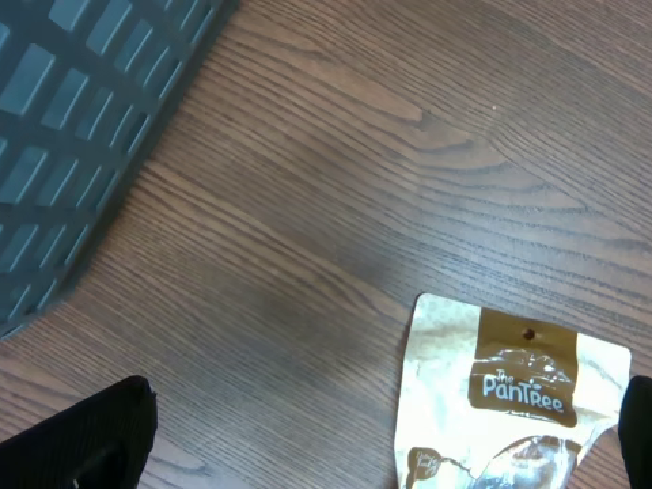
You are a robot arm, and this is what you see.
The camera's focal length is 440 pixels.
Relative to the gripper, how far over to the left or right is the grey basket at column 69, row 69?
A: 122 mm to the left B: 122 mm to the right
A: 122 mm to the left
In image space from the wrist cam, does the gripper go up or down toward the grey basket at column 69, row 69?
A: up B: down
A: up
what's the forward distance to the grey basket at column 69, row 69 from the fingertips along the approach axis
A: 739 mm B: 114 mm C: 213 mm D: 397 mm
B: 114 mm
